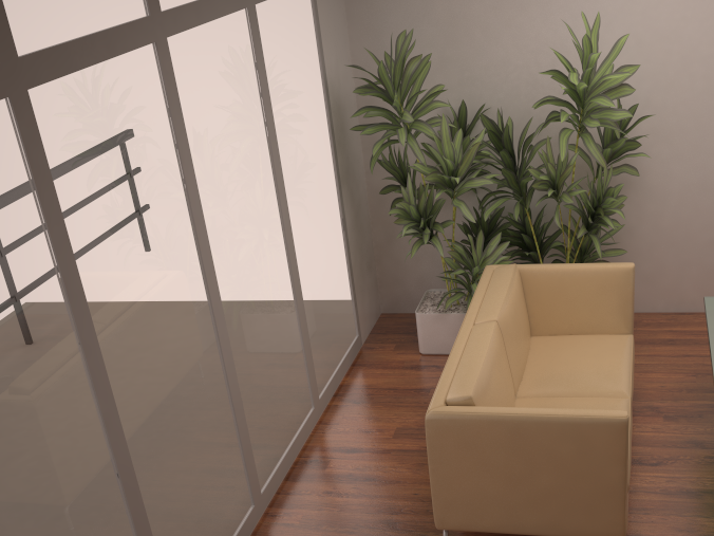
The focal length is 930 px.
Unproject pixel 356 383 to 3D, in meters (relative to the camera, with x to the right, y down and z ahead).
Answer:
(0.00, 0.76, 6.11)

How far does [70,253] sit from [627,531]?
283 centimetres

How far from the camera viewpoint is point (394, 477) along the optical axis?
5001mm

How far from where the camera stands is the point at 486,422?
397 cm

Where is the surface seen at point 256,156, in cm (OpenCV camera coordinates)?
(-51, -56, 487)

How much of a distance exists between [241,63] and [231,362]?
4.78ft

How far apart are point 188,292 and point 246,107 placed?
1135 millimetres

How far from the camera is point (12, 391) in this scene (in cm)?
293

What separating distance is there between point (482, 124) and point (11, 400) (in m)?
4.22

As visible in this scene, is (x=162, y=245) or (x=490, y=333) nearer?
(x=162, y=245)

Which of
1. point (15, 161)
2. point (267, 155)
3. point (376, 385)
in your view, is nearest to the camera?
point (15, 161)

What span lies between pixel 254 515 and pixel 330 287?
1.75 m

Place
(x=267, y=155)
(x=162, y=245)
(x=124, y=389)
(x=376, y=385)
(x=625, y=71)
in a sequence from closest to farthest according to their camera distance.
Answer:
(x=124, y=389) → (x=162, y=245) → (x=267, y=155) → (x=625, y=71) → (x=376, y=385)

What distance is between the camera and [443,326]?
626cm

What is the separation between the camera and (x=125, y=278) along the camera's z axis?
3605 mm

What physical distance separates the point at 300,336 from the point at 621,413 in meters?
2.15

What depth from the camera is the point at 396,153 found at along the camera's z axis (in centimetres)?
665

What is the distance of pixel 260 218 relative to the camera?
16.1 feet

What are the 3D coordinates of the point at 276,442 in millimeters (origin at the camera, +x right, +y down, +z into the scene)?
(-442, 947, 5013)

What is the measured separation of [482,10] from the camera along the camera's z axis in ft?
20.2

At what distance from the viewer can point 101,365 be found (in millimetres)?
3407

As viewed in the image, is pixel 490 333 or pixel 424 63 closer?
pixel 490 333

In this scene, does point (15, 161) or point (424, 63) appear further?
point (424, 63)
